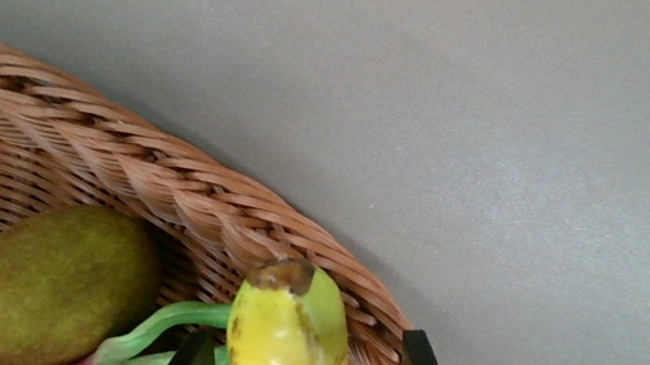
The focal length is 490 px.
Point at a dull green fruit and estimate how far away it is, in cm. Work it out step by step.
Position in the image: (69, 279)
Opposite edges: (25, 220), (95, 347)
Size in the image = sqrt((95 - 25)**2 + (347 - 220)**2) = 145 px
Actual size ~ 5.6 cm
Depth = focal length * actual size / size in the image = 490 * 5.6 / 145 = 18.9 cm
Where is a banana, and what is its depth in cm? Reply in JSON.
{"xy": [287, 326], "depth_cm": 13.3}
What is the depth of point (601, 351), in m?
0.23
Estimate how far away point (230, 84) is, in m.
0.22
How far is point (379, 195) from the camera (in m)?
0.22
